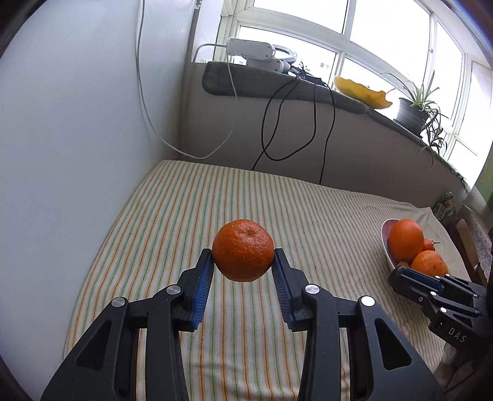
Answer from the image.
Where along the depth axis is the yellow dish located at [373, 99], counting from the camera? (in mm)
Approx. 365 mm.

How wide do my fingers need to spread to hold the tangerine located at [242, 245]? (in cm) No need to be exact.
Approx. 4 cm.

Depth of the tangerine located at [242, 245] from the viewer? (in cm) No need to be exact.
Approx. 10 cm.

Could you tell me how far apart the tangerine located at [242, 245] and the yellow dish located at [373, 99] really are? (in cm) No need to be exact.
Approx. 54 cm.

